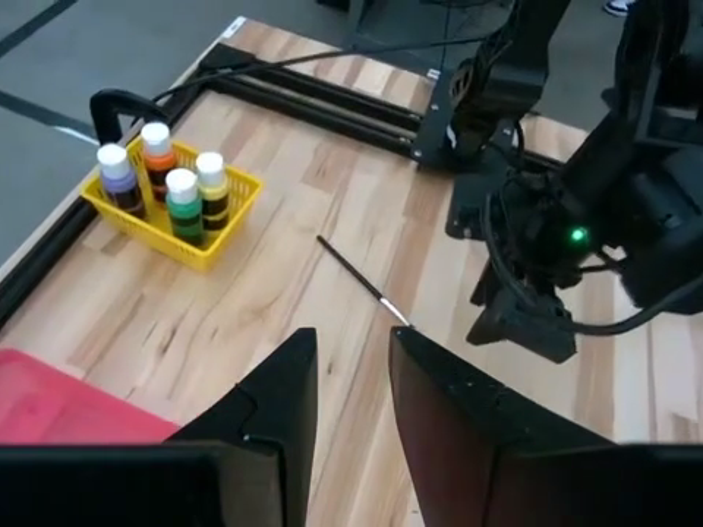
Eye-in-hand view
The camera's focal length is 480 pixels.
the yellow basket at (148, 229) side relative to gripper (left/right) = left
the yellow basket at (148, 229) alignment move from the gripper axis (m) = 0.174 to the left and 0.066 down
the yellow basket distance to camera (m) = 0.460
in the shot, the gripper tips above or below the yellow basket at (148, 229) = below
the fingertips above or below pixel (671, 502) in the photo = above
